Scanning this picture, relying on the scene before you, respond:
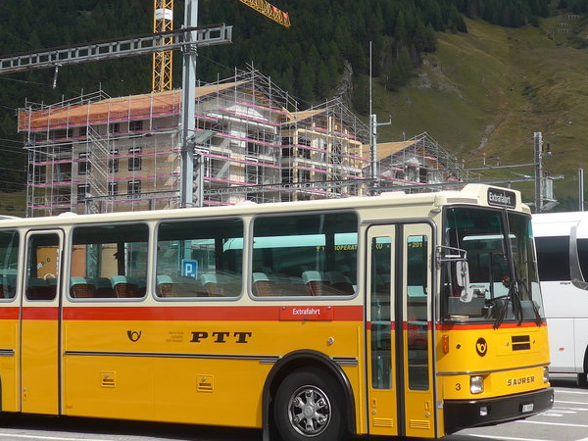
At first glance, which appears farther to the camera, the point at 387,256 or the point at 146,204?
the point at 146,204

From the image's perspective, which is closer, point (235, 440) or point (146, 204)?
point (235, 440)

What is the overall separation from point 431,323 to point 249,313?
2440mm

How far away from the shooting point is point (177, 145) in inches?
2778

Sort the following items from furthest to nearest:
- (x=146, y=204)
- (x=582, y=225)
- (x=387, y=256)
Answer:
1. (x=146, y=204)
2. (x=582, y=225)
3. (x=387, y=256)

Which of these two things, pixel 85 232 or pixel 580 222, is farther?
pixel 580 222

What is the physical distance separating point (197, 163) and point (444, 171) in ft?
160

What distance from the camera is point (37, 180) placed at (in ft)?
265

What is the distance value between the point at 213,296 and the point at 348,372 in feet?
7.11

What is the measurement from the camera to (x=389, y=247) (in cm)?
1089

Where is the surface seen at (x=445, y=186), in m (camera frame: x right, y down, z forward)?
(2.15, -0.48, 14.74)

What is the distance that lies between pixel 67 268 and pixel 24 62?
16237 mm

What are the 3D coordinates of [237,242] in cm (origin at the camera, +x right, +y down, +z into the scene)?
(-65, 25, 1219)

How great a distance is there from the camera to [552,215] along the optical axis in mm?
21494

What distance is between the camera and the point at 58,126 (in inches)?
2880

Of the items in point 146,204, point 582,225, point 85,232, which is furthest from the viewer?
point 146,204

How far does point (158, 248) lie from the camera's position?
1287 centimetres

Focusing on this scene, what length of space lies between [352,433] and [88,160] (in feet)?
202

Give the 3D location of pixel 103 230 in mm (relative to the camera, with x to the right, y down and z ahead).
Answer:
(-2396, 124, 13435)

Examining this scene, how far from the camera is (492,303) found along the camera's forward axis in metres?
10.8

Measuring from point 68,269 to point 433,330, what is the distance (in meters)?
5.48

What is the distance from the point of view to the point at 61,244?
45.4 ft

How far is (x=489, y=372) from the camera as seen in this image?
10.6 m
